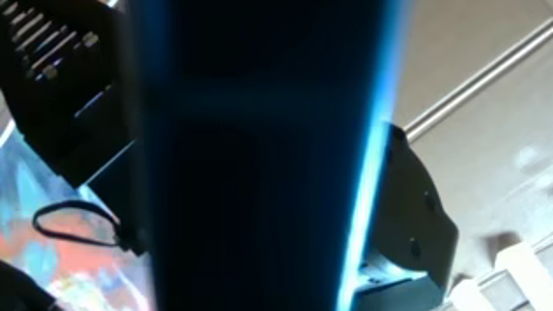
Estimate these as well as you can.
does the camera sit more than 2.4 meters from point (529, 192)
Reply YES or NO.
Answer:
NO.
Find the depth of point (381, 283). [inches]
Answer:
About 9.1 inches.
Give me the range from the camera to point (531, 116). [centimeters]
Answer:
About 92.3 centimeters.
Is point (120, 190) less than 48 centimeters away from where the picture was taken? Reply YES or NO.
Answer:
YES.
